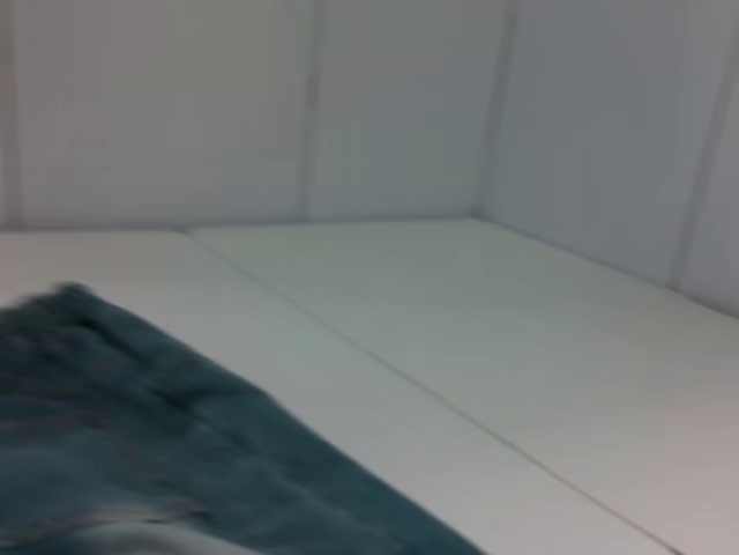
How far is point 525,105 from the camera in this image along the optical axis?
1.107 metres

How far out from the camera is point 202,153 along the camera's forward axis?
0.890m

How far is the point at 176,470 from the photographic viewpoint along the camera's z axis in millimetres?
409

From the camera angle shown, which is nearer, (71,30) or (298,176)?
(71,30)

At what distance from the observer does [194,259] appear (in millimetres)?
816

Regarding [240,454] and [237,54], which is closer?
[240,454]

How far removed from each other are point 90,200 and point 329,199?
13.30 inches

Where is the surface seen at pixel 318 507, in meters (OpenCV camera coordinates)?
(-0.034, 0.129, 0.398)

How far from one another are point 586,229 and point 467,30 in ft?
1.140

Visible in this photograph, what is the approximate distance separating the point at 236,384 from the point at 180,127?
0.473m

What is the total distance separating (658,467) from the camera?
51.6 centimetres

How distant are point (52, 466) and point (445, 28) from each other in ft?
2.760

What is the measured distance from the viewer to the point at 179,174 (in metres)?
0.886

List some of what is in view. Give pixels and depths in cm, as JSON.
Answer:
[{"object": "denim shorts", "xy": [140, 439], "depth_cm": 43.4}]

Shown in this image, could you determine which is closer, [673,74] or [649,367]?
[649,367]

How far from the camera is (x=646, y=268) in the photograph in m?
0.982

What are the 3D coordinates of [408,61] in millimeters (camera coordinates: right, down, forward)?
(45, -314, 1016)

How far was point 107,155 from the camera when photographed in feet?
2.708
